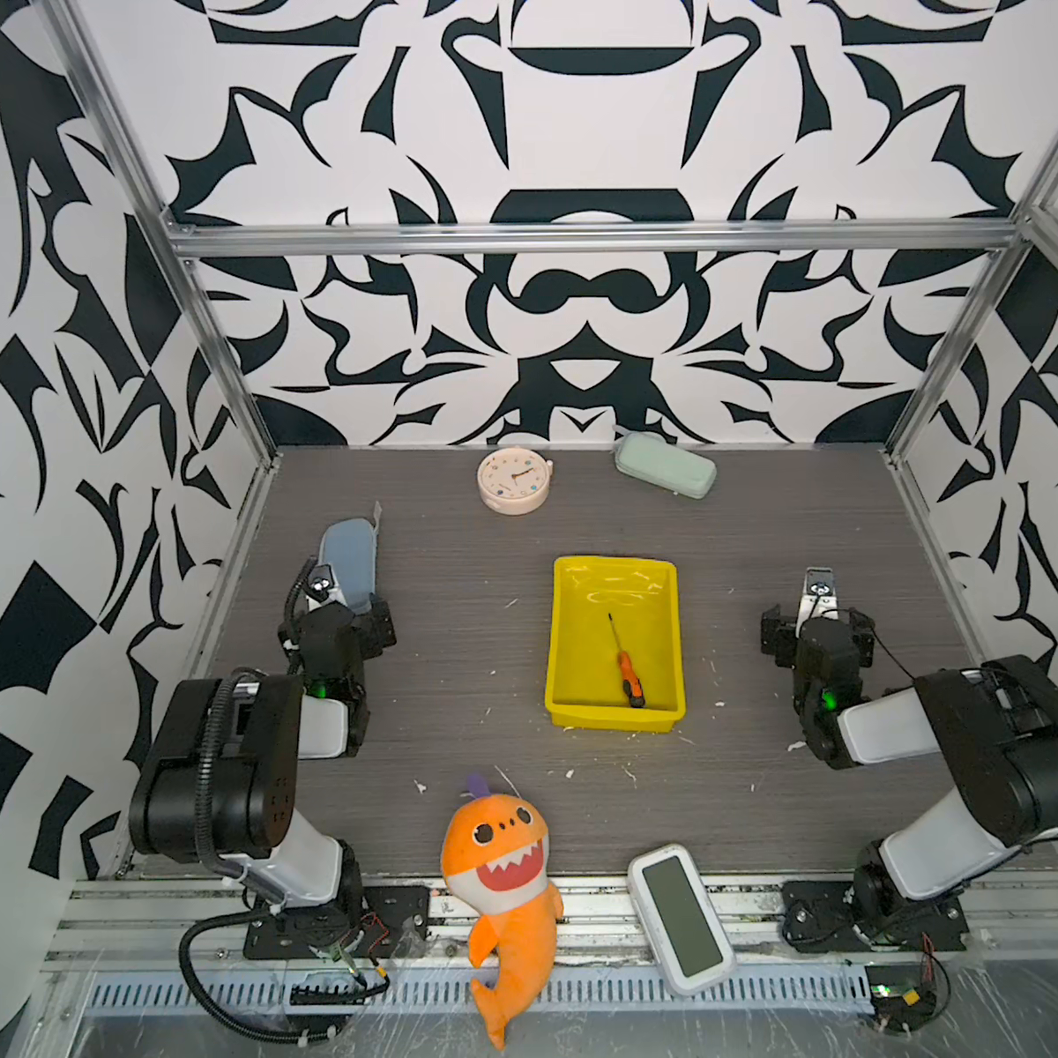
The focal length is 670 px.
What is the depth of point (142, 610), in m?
0.94
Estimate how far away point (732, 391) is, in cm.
118.9
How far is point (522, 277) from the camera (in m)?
1.03
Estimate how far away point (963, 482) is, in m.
1.09
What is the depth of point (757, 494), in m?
1.21
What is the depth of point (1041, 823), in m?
0.46
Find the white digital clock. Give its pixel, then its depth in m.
(691, 945), 0.699 m
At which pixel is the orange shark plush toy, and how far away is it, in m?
(495, 853), 0.721 m
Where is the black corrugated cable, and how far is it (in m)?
(183, 944), 0.664 m
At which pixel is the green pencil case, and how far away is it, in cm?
(689, 473), 116.7 cm
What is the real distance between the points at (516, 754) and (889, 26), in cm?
98.8
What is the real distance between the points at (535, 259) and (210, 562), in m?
0.72
